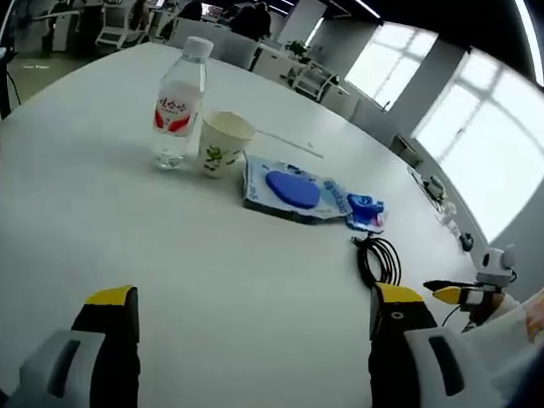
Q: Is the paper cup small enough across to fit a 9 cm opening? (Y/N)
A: Y
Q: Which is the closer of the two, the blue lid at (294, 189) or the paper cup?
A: paper cup
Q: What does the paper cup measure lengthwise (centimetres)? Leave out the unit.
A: 9.4
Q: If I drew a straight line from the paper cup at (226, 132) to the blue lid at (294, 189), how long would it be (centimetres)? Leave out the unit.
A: 15.1
